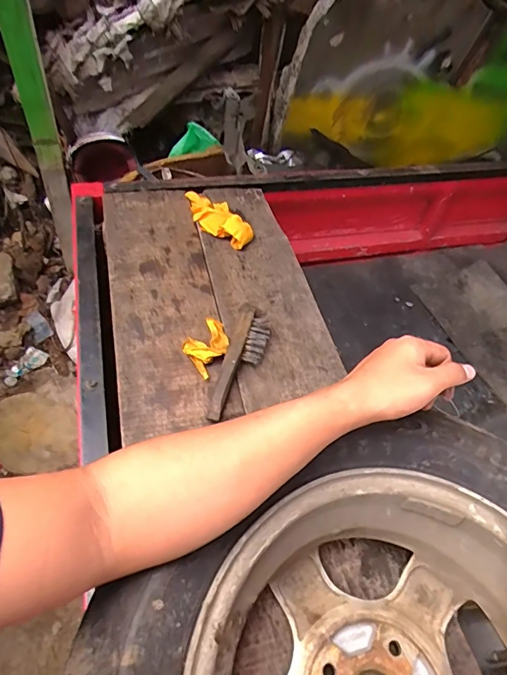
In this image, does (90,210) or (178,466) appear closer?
(178,466)

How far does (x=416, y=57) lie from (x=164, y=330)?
1440mm

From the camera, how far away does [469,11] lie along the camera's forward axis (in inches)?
54.63

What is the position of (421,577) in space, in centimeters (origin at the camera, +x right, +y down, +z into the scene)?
(18.4, 26.4, 47.3)

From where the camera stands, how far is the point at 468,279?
127.5 cm

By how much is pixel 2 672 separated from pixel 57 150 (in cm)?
141.2

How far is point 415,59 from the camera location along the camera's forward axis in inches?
58.70

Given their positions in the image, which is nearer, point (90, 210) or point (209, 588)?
point (209, 588)

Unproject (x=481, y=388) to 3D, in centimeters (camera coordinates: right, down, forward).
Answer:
(54.7, 12.3, 103.3)

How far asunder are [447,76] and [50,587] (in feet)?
6.26

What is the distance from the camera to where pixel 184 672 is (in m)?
0.31

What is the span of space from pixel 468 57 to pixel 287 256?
51.08 inches

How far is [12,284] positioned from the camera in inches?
60.45

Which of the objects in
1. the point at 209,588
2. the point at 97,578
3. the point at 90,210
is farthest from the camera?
the point at 90,210

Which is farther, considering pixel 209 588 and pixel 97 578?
pixel 209 588

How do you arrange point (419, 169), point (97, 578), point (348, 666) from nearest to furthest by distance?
point (97, 578), point (348, 666), point (419, 169)

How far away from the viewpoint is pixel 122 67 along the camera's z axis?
4.447 ft

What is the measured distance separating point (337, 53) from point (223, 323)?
47.88 inches

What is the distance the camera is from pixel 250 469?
334mm

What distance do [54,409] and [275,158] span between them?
1.15 meters

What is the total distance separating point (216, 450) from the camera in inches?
13.14

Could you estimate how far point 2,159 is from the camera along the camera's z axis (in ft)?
4.83

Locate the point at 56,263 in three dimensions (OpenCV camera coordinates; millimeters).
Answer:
(-726, -271, 1587)
